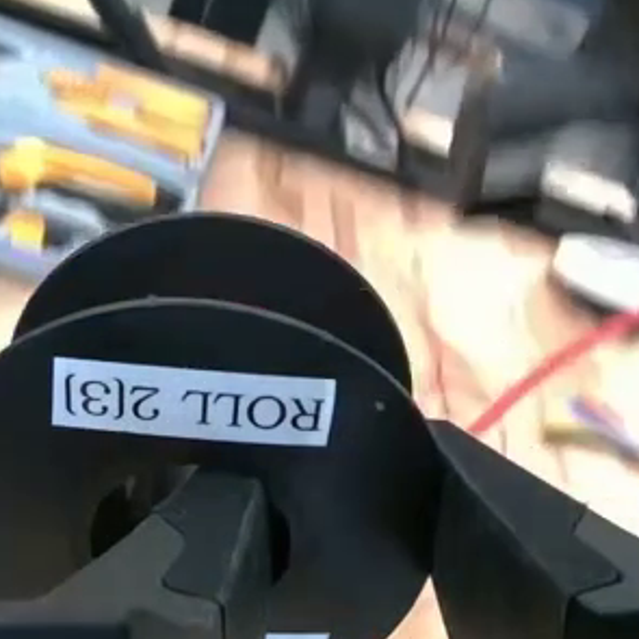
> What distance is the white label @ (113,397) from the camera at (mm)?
86 millimetres
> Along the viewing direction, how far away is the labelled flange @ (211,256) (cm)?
10.5 centimetres
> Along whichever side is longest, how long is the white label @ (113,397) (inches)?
1.4 inches
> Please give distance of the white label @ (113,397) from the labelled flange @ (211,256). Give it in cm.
2.9 centimetres
